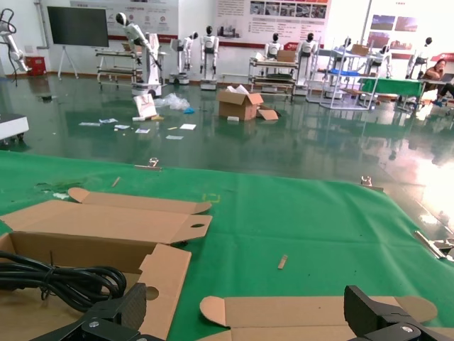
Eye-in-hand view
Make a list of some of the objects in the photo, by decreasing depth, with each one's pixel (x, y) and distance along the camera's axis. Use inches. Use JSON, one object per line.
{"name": "white humanoid robot", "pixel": [183, 48], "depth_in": 235.3}
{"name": "red box", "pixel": [37, 65], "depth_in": 233.1}
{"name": "white humanoid robot", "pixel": [209, 43], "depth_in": 231.1}
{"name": "white humanoid robot", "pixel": [272, 49], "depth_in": 228.0}
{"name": "black display screen", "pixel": [69, 25], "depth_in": 224.0}
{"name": "open cardboard box", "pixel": [287, 56], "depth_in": 223.3}
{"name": "white humanoid robot", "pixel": [306, 51], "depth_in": 219.4}
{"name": "white humanoid robot", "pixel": [421, 57], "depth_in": 203.1}
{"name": "white humanoid robot", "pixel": [378, 58], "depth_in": 202.4}
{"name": "white humanoid robot", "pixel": [151, 83], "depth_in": 202.1}
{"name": "clear plastic bag", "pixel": [174, 102], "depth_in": 185.2}
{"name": "open cardboard box", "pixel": [244, 106], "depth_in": 157.3}
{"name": "white humanoid robot", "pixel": [12, 126], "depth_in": 102.8}
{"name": "open cardboard box", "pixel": [128, 234], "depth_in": 16.4}
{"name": "open cardboard box", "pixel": [250, 318], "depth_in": 13.6}
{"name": "black coiled cable", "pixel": [80, 288], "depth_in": 12.7}

